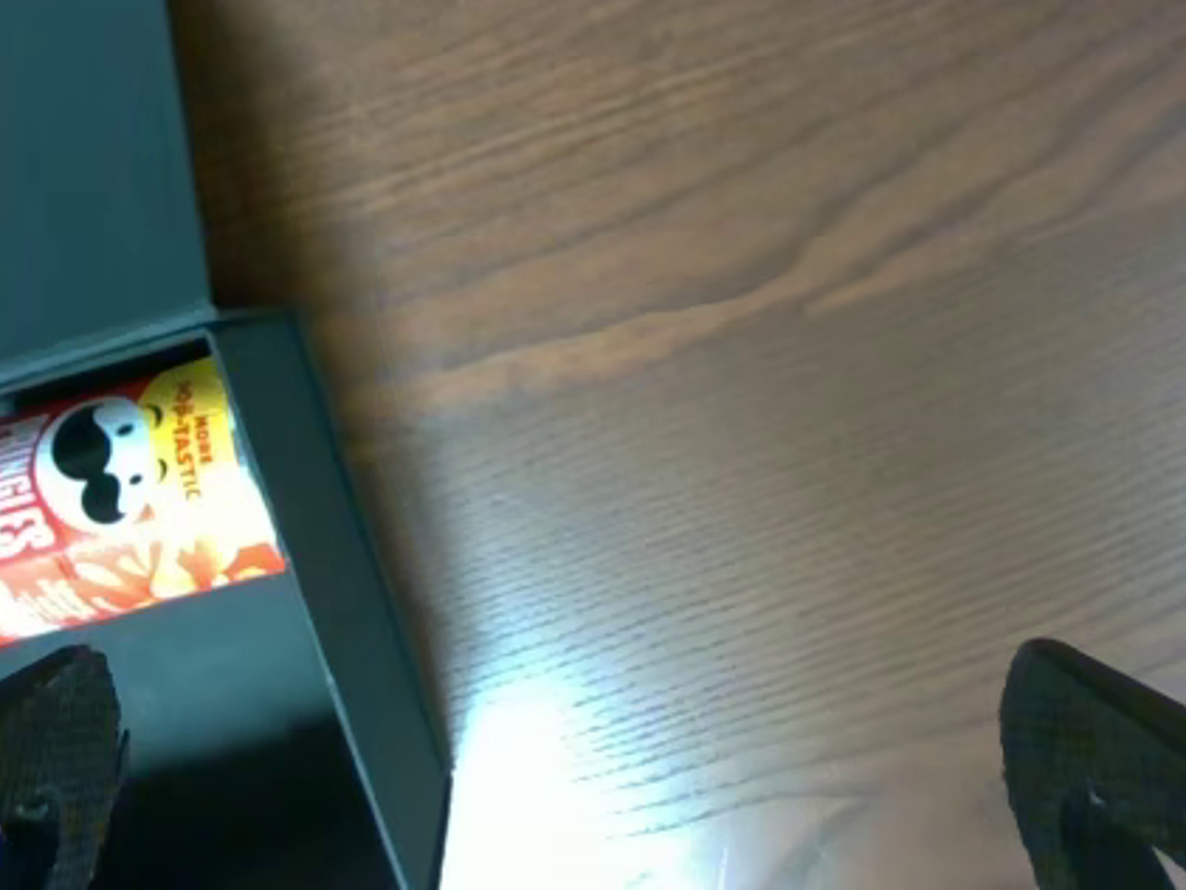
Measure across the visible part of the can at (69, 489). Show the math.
Physical size ~ 6.2 cm
Edge pixels: (46, 406), (106, 617)
Apparent size = sqrt((106 - 46)**2 + (617 - 406)**2) = 219 px
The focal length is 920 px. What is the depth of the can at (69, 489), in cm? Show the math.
Distance = focal length * physical size / apparent size = 920 * 6.2 / 219 = 26.0 cm
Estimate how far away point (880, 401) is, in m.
0.318
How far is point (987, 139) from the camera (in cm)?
30.7
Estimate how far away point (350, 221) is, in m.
0.305
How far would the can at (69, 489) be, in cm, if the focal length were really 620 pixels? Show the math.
Distance = focal length * physical size / apparent size = 620 * 6.2 / 219 = 17.6 cm
